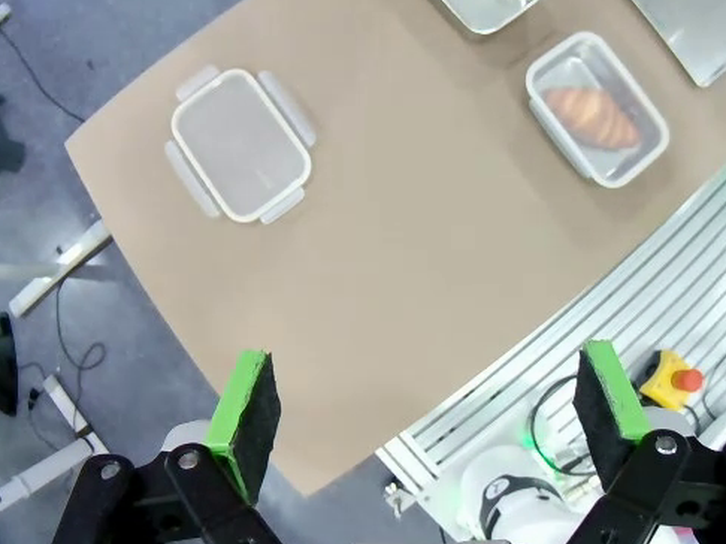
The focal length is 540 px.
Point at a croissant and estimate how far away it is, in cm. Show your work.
Pixel: (587, 112)
Endpoints: (567, 88), (619, 148)
Size in the image = √((619 - 567)² + (148 - 88)²) = 79 px
Real size ≈ 10.7 cm
Distance = focal length · real size / size in the image = 540 · 10.7 / 79 = 73.1 cm
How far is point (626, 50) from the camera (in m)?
0.736
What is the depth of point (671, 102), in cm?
73.4
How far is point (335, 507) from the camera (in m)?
1.461
